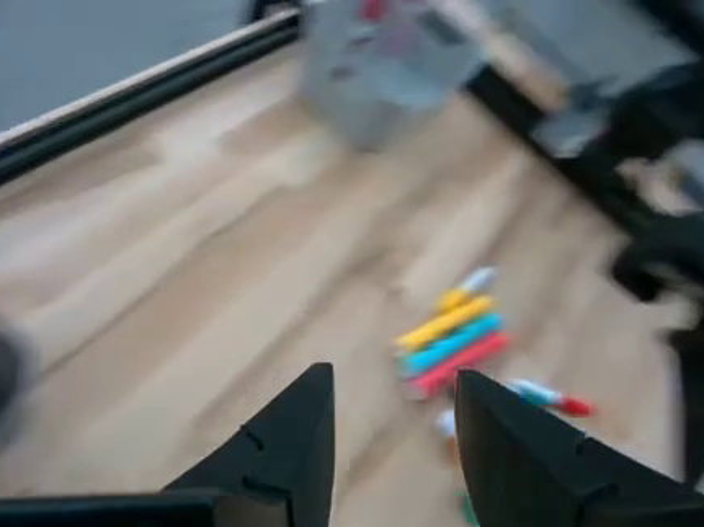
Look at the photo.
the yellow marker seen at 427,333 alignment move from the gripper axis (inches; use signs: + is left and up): (-2.1, -5.2)
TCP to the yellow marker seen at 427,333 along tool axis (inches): 13.1
